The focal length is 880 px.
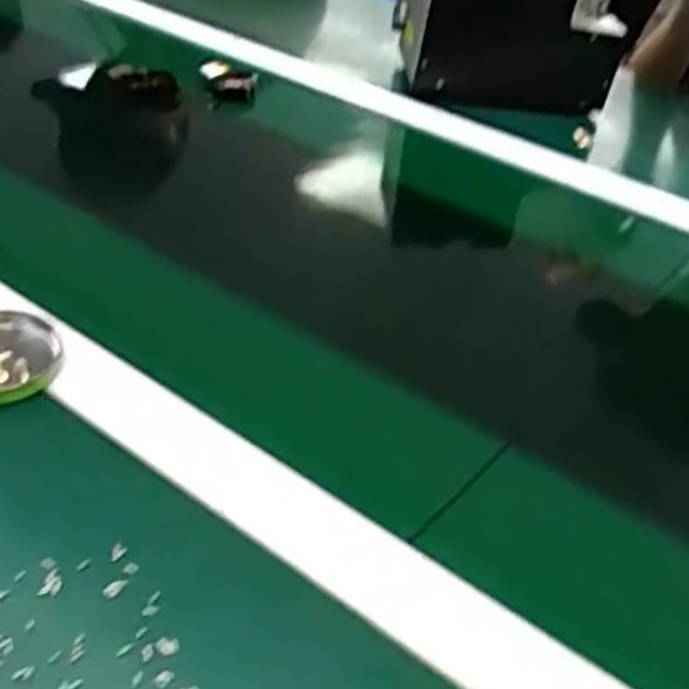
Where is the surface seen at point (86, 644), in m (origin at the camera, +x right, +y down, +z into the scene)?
(-0.094, 0.110, 0.317)

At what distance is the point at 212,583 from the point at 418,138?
55.6 cm

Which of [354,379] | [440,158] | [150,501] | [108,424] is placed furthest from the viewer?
[440,158]

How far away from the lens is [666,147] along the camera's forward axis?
0.991m

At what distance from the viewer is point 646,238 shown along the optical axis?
3.126 feet

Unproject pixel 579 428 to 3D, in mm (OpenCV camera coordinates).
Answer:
(256, 92, 982)

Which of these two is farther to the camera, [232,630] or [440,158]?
[440,158]

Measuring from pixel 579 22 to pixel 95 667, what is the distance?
710mm

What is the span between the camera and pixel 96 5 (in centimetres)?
90.6

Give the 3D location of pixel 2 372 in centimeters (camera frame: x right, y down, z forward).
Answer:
(-16.8, 1.4, 42.4)

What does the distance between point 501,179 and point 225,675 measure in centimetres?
63.7

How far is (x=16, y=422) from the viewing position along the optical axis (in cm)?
40.4

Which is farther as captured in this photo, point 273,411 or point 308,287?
point 308,287

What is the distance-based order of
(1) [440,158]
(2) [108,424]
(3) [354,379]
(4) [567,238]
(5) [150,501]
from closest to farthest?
1. (5) [150,501]
2. (2) [108,424]
3. (3) [354,379]
4. (1) [440,158]
5. (4) [567,238]

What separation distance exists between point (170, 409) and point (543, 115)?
1.793 feet

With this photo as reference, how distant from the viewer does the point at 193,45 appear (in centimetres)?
91.4

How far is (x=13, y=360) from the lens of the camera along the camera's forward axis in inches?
16.83

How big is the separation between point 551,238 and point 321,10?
21.09 inches

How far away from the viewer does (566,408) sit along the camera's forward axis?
97.7cm

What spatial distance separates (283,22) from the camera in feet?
4.030

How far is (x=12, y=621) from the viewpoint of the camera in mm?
320

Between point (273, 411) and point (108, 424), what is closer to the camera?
point (108, 424)

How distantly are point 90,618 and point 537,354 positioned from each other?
2.323 ft
